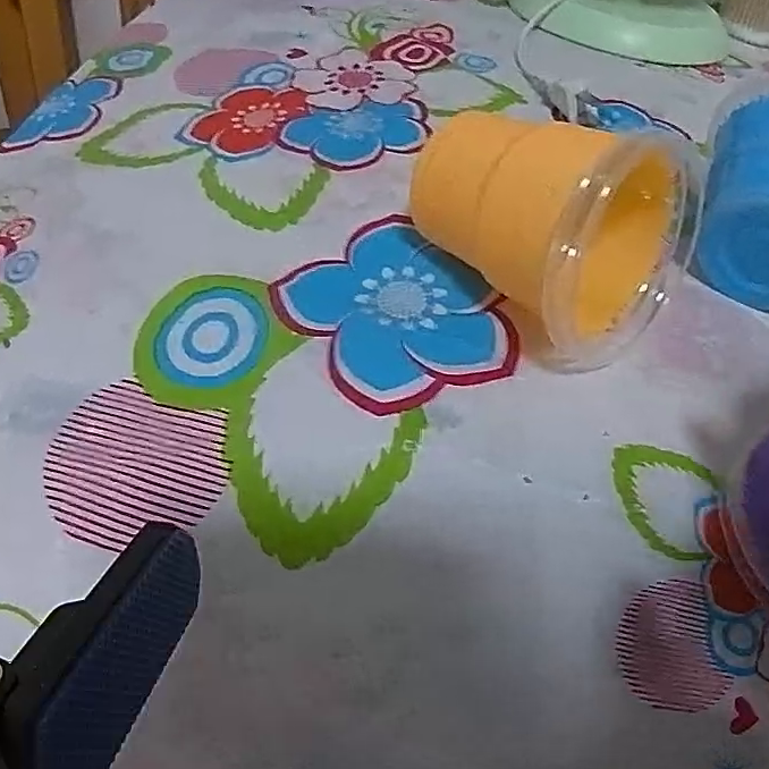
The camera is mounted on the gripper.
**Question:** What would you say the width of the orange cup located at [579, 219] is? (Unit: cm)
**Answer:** Probably around 6.0 cm.

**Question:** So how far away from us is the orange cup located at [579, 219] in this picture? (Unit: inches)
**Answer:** 7.3 in from the camera.

